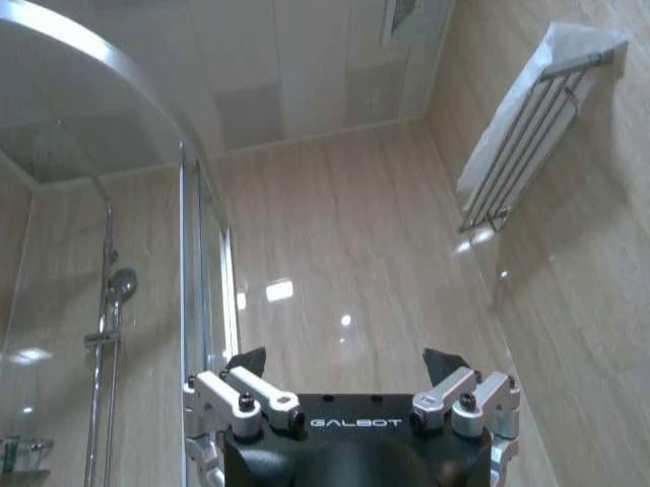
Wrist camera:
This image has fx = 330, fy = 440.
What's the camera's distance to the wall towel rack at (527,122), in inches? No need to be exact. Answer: 34 in
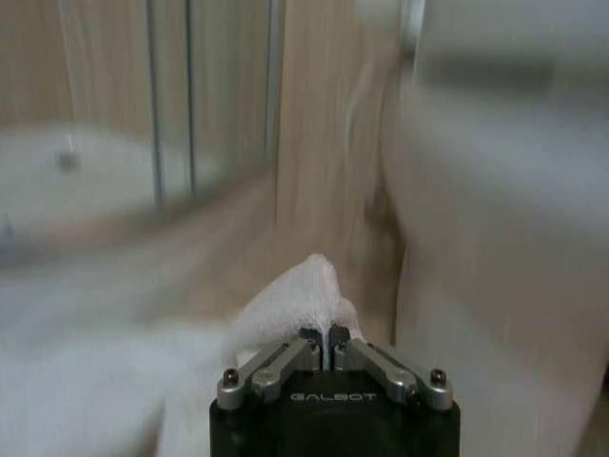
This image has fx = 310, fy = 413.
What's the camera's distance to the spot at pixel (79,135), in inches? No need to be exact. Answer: 43 in
